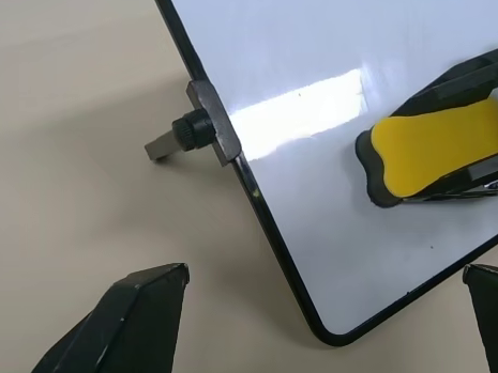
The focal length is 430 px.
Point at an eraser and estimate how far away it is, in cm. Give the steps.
Location: (438, 144)
Edges: (418, 116), (447, 174)
Size in the image = sqrt((447 - 418)^2 + (174 - 116)^2) = 65 px
Actual size ≈ 2.7 cm
Distance from the camera = focal length * actual size / size in the image = 430 * 2.7 / 65 = 17.9 cm
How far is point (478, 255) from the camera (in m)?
0.200
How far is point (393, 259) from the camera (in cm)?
18.2
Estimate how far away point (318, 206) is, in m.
0.171
